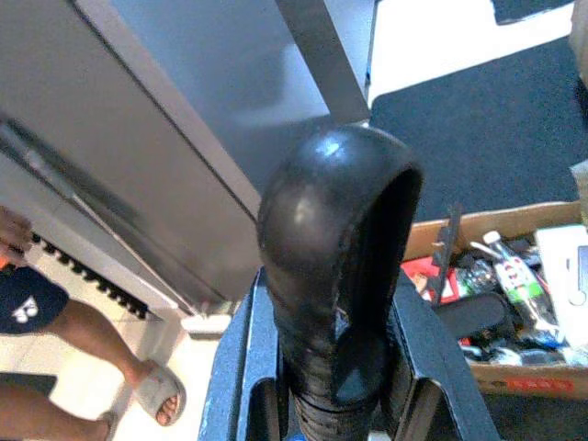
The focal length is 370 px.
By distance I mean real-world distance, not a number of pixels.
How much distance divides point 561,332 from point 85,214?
1015mm

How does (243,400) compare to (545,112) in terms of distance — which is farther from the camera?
(545,112)

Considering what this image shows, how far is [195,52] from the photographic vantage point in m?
0.628

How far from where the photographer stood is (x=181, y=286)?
1112mm

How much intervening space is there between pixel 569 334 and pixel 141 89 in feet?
2.690

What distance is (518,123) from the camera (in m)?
1.144

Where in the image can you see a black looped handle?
(334,266)

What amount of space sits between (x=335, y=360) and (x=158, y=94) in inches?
24.02

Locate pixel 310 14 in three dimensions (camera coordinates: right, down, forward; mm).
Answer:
(51, -670, 1245)

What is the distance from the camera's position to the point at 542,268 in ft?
2.312

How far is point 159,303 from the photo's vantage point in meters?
1.171

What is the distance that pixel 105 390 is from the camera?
1177 millimetres

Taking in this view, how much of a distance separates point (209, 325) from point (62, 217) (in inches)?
18.75

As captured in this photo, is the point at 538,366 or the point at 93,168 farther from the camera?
the point at 93,168

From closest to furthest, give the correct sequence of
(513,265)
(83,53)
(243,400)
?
1. (243,400)
2. (83,53)
3. (513,265)

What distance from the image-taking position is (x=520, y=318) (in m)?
0.706

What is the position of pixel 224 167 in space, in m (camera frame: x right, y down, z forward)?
(-0.132, -0.090, 0.700)

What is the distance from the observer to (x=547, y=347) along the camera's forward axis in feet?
2.170
